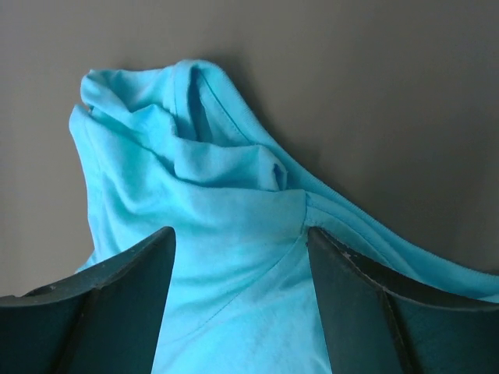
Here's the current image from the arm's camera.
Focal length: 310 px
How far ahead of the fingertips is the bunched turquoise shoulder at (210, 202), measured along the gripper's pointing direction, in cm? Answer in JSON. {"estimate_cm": 1.5}
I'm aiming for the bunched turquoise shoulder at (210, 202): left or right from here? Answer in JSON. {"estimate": "left"}
